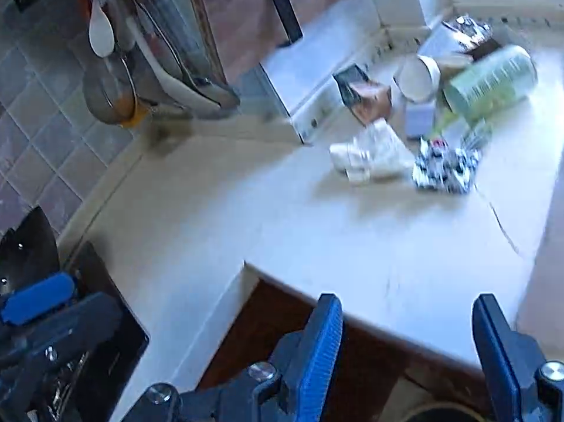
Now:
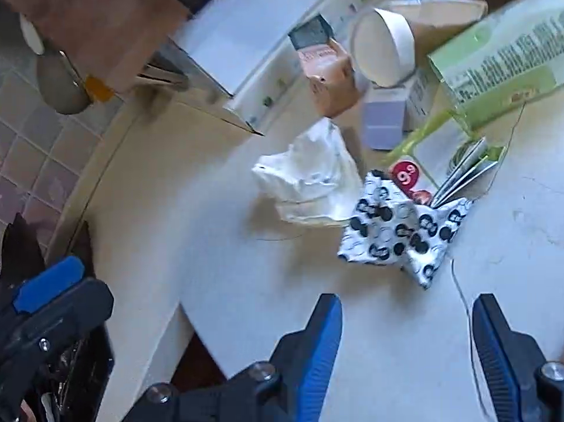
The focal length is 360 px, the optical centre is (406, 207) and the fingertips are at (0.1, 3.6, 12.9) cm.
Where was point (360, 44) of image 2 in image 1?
[404, 76]
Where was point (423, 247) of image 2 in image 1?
[461, 172]
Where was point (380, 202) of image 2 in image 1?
[433, 153]
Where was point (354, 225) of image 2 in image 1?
[418, 167]
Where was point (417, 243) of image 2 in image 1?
[458, 170]
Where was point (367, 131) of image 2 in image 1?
[408, 126]
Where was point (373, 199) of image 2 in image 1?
[427, 153]
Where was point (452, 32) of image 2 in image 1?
[457, 71]
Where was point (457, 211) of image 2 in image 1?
[475, 157]
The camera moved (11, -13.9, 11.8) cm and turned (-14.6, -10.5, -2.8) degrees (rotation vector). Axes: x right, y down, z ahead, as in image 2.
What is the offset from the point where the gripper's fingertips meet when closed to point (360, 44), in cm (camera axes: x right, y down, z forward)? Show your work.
Match in image 1: (404, 76)
Lens distortion: noticeable, but triangulation still works here
With the camera's turn undone = (404, 76) rotated by (14.6, 10.5, 2.8) degrees = (486, -44)
Disparity in x = 486 - 360 = 126 px
Pixels from centre = 486 - 406 = 80 px
Depth = (focal length * move right - pixels from centre * move ahead) / disparity = (360 * 11 - 80 * 11.8) / 126 = (3960 - 944) / 126 = 3016 / 126 = 23.9 cm
Right of the camera: about -3.3 cm
Down from the camera: about -11.9 cm
Offset = (right, down, depth) - fingertips = (-3.3, -11.9, 23.9) - (0.1, 3.6, 12.9) = (-3.4, -15.5, 11.0) cm
Would the fingertips close on that exact spot? no
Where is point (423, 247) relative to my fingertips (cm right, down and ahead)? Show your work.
Match in image 1: (461, 172)
Lens distortion: small
With the camera's turn undone = (461, 172) rotated by (14.6, 10.5, 2.8) degrees = (542, 75)
Disparity in y = 75 - 247 = -172 px
Pixels from centre = 75 - 207 = -132 px
Depth = (focal length * move down - pixels from centre * move ahead) / disparity = (360 * (-13.9) - (-132) * 11.8) / (-172) = (-5004 - (-1557.6)) / (-172) = -3446.4 / (-172) = 20.0 cm
Right of the camera = (x - centre x) * depth / focal length = (423 - 406) * 20.0 / 360 = 0.9 cm
Down from the camera = (y - centre y) * depth / focal length = (247 - 207) * 20.0 / 360 = 2.2 cm
Offset = (right, down, depth) - fingertips = (0.9, 2.2, 20.0) - (0.1, 3.6, 12.9) = (0.8, -1.4, 7.1) cm
Would the fingertips close on that exact spot? no
